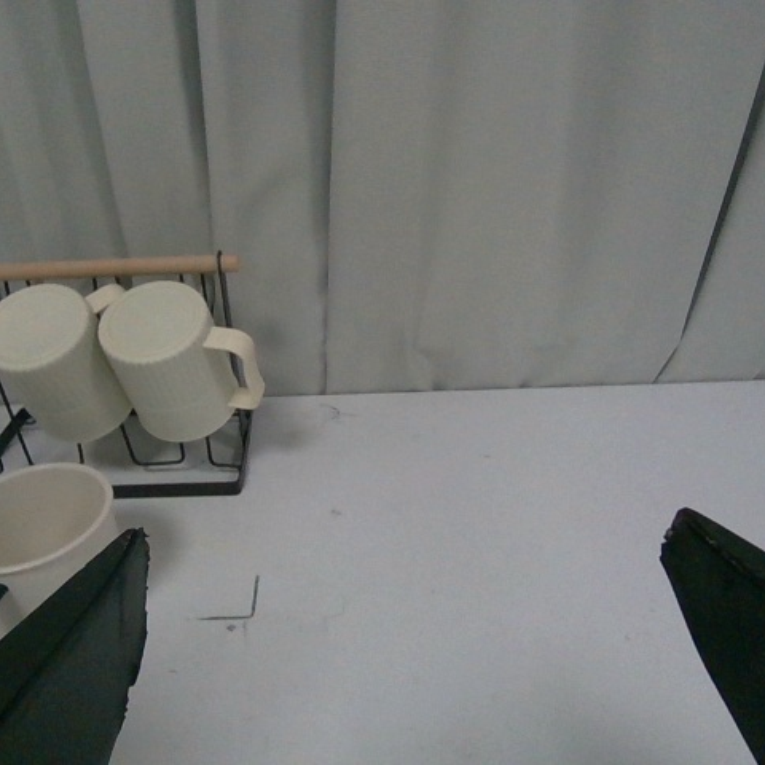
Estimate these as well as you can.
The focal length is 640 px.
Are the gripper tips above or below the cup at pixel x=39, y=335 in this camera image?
below
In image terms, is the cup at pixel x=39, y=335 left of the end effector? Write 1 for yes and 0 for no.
1
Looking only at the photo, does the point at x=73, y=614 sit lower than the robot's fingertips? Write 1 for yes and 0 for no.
1
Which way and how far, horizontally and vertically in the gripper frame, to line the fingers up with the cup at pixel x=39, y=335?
20.1 cm to the left; 10.9 cm down
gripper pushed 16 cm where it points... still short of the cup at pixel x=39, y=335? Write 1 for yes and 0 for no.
1
